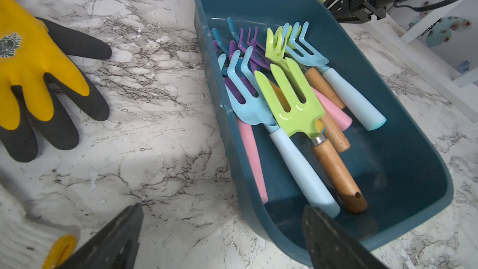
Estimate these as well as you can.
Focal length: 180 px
Q1. To push the dark teal storage box at column 396, row 166 off the farther of the photo's left and right edges, which side of it do I poke, left or right?
A1. right

Q2. After turning the picture upside down, would the gardening glove at column 15, row 47 end up nearer the bottom edge than the pink handle at column 245, row 128?
A2. yes

Q3. A vertical line sweeps across the photo from left to right. Which does it reach last, the pink handle at column 245, row 128 or the gardening glove at column 15, row 47?
A3. the pink handle

Q4. If I nudge the pink handle at column 245, row 128 closer to the gardening glove at column 15, row 47, which way does it travel in the photo, right or left?
A4. left

Q5. If you stood in front of the camera looking at it, would the dark teal storage box at column 396, row 166 be on your right?
A5. no

